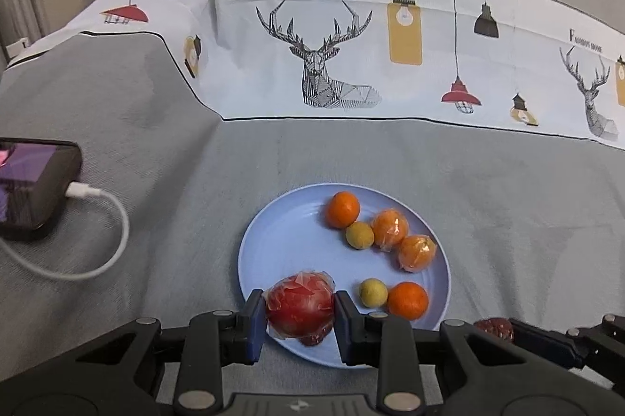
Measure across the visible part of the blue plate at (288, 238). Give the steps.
Actual size ≈ 19.8 cm
Edge pixels: (245, 233), (448, 267)
Size in pixels = √((448 - 245)² + (267 - 233)²) = 206 px
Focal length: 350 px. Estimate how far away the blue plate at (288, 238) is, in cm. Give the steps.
Distance = focal length × actual size / size in pixels = 350 × 19.8 / 206 = 33.6 cm
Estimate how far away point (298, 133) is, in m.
0.465
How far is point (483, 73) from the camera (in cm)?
53.8
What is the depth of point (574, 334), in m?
0.137
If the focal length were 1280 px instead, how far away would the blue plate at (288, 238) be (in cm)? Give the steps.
Distance = focal length × actual size / size in pixels = 1280 × 19.8 / 206 = 123.0 cm
